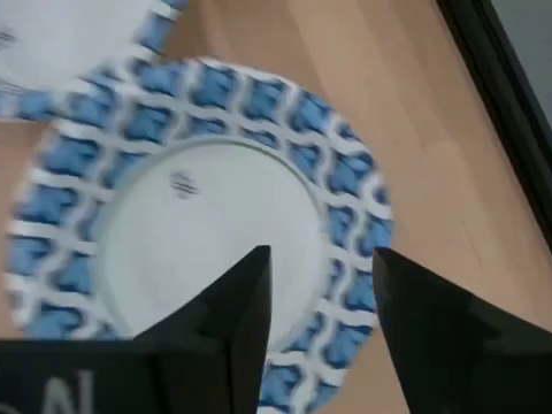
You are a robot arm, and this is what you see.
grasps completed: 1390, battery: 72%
Does the surface at (296, 330) lie farther from the camera than the surface at (294, 41)? Return a boolean. Answer: False
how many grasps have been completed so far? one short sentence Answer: 1390 grasps have been completed.
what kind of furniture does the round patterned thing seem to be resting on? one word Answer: table
Find the distance between the surface at (366, 271) and the camera. I need it in centimeters. Answer in a sentence. Answer: Seen from the camera, the surface at (366, 271) lies at a depth of 19.2 centimetres.
In this picture, how far from the camera is the point seen at (200, 230) (centimeters)? Answer in a sentence. Answer: Seen from the camera, the point seen at (200, 230) lies at a depth of 21.0 centimetres.
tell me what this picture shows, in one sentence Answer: a black gripper is over a round white plate with a blue and white patterned rim on a light brown surface, with part of a similar piece at the top left and something dark-edged at the top right.
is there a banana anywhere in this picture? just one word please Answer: no
